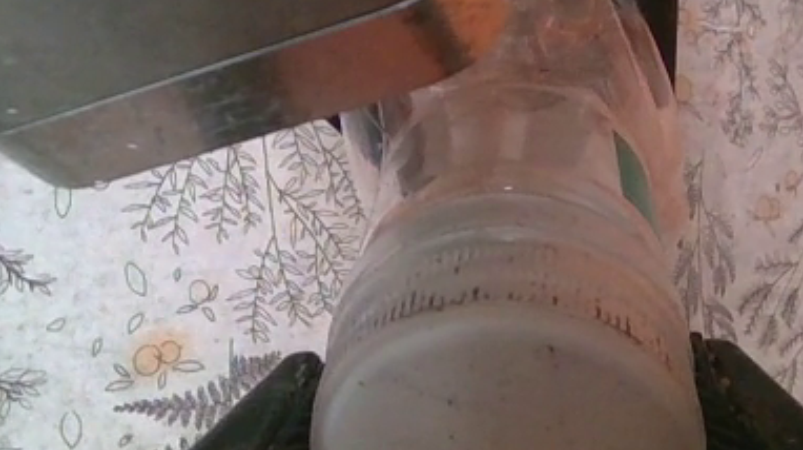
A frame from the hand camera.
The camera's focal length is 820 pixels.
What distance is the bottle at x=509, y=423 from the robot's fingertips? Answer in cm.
1.6 centimeters

